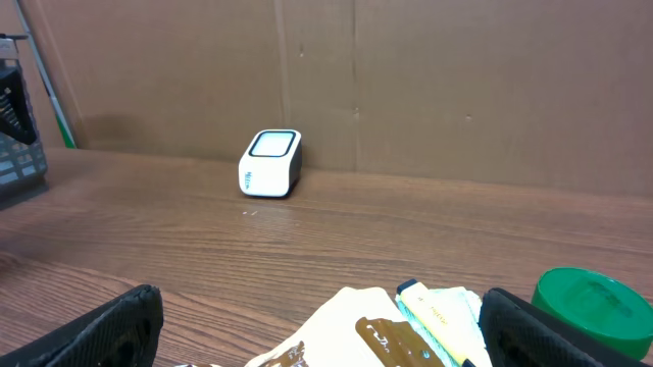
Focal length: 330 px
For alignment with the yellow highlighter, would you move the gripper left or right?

right

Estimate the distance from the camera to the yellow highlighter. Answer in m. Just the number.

0.285

